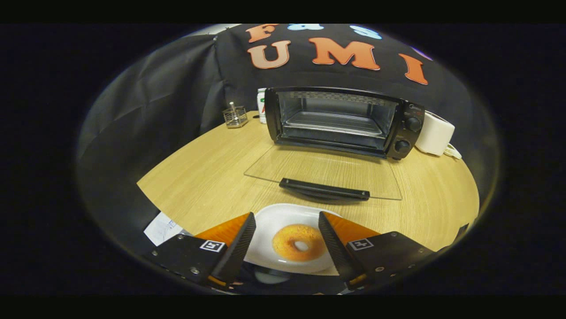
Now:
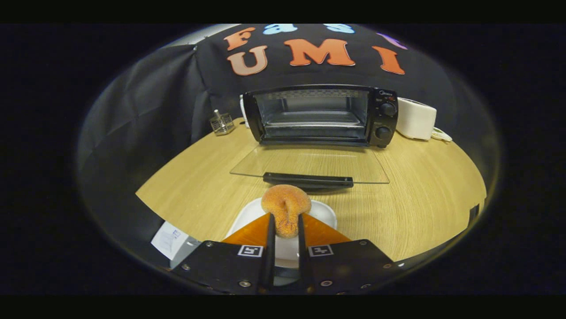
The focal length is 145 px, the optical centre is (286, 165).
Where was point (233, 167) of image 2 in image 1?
[247, 168]
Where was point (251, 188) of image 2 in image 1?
[264, 190]
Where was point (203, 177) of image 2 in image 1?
[212, 173]
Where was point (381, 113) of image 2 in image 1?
[406, 127]
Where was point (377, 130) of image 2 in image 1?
[398, 143]
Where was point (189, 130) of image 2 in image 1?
[199, 119]
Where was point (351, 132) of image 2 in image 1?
[370, 141]
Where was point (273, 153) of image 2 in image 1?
[287, 155]
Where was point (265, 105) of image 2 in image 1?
[286, 103]
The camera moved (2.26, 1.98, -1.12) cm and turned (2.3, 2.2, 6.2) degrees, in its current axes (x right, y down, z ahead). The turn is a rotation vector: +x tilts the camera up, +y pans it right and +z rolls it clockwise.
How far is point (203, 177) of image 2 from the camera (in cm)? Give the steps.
In image 1: (212, 173)
Lens distortion: too large to triangulate
Depth ≈ 33.9 cm
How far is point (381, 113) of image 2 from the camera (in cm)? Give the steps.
In image 1: (406, 127)
Lens distortion: too large to triangulate
Depth ≈ 23.2 cm
